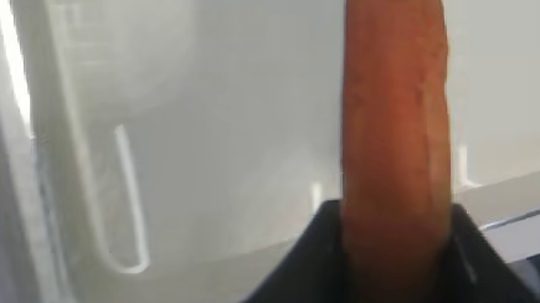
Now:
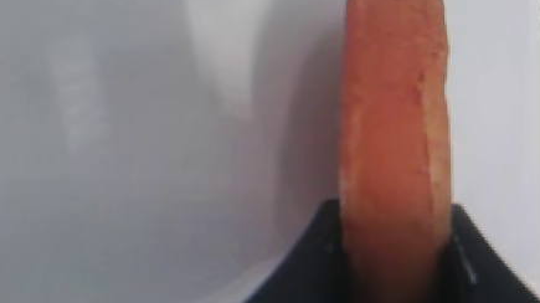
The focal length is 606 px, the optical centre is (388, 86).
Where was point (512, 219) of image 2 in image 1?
[532, 67]
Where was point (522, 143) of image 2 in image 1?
out of view
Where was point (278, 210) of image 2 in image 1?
hidden
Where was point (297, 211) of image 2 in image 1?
hidden
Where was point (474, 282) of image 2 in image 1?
on the gripper
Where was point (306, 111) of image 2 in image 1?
out of view
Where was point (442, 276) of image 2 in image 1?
on the gripper
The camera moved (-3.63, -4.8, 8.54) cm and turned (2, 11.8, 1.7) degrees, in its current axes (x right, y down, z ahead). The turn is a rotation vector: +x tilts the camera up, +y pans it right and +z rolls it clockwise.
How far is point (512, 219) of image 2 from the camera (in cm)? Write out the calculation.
In image 1: (532, 67)
Lens distortion: small
Without the rotation = (532, 67) rotated by (-2, -11.8, -1.7) degrees = (404, 86)
Shift in y = 86 - 219 = -133 px
Pixels from centre = 86 - 86 = 0 px
Depth = (focal length * move down - pixels from centre * move ahead) / shift = (606 * (-4.8) - 0 * 8.54) / (-133) = (-2908.8 - 0) / (-133) = -2908.8 / (-133) = 21.9 cm
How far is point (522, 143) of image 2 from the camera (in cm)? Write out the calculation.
In image 1: out of view, so can't triangulate
Depth by eye ≈ 21.7 cm
